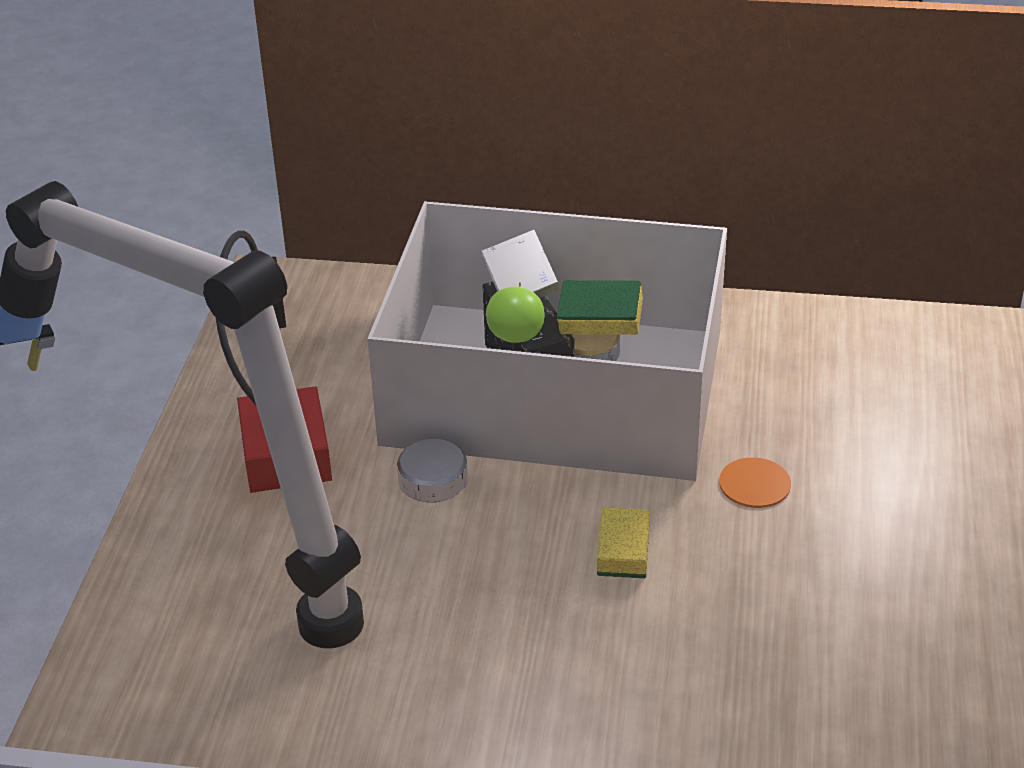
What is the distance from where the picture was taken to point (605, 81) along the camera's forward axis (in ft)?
8.35

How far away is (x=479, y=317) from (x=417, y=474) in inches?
14.20

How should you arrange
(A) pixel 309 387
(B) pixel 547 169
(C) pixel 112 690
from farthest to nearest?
(B) pixel 547 169, (A) pixel 309 387, (C) pixel 112 690

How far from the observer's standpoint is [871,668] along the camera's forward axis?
1888 millimetres

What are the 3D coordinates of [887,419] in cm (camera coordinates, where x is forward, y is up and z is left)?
(220.6, -4.5, -47.5)

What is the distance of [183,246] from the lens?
1774 millimetres

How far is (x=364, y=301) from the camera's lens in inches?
95.51

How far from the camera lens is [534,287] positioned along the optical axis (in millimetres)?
2203

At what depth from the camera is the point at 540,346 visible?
2169mm

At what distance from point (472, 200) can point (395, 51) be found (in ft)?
0.90

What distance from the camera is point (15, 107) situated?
14.966 feet

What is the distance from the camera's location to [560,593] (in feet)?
6.51

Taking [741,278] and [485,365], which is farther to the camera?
[741,278]

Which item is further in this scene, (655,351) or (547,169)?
(547,169)

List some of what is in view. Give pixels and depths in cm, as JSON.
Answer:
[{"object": "box", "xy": [521, 265], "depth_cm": 221.5}]

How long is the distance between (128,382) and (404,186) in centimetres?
118.3

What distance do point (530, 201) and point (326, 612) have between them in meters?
0.98

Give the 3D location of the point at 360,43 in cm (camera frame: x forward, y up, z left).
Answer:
(256.6, 50.1, 22.3)
